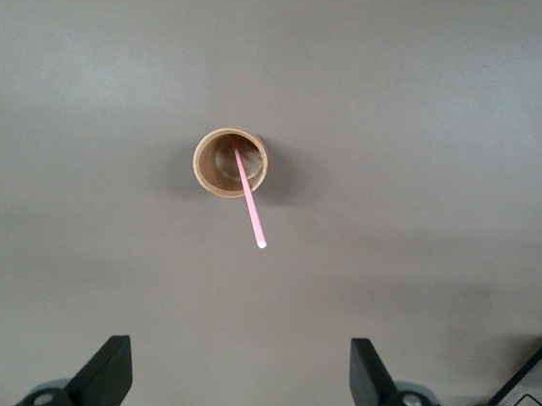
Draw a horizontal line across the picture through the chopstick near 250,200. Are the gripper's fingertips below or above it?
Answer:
below
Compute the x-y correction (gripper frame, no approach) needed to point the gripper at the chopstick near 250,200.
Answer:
0.6 centimeters left, 4.3 centimeters up
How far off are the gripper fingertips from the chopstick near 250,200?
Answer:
approximately 24.6 centimeters
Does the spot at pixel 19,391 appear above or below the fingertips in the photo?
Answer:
below
